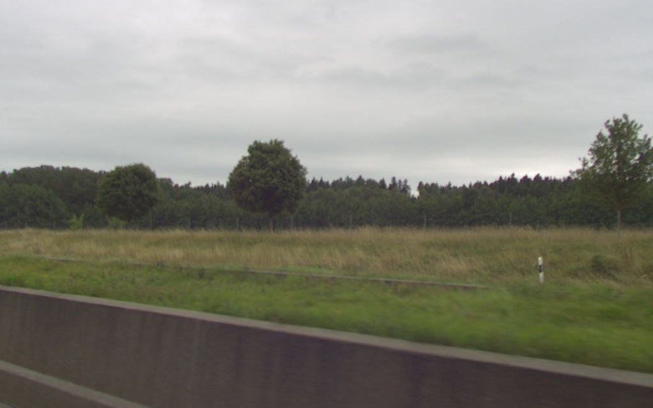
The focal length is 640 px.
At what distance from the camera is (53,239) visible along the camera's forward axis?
56.5 meters

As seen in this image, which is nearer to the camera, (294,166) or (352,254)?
(352,254)

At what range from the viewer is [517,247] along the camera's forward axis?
95.2 feet

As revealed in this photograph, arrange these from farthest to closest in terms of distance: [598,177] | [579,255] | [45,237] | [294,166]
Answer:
[45,237]
[294,166]
[598,177]
[579,255]

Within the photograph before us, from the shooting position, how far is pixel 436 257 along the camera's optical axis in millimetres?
29336

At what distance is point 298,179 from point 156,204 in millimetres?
22269

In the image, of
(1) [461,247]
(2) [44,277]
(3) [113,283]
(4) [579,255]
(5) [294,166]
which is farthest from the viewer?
(5) [294,166]

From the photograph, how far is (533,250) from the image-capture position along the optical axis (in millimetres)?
28473

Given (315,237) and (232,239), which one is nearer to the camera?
(315,237)

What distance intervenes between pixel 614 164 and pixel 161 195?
1821 inches

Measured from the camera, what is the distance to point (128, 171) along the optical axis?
67749 millimetres

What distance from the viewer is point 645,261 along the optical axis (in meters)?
24.0

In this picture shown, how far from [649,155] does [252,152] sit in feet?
95.7

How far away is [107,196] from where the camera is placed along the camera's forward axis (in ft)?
218

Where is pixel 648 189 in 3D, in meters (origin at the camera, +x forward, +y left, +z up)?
(37.82, -18.69, 0.79)

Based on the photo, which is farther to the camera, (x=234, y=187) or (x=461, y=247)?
(x=234, y=187)

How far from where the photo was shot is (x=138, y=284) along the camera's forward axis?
727 cm

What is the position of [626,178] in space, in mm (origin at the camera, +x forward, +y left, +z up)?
(39956, -18369, 1470)

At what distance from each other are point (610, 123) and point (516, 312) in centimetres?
3888

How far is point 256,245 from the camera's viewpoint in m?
39.8

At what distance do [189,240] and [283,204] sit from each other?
985 cm

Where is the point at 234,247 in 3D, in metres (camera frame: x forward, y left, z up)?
(40.47, 5.83, -2.67)

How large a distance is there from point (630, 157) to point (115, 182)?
48936 millimetres
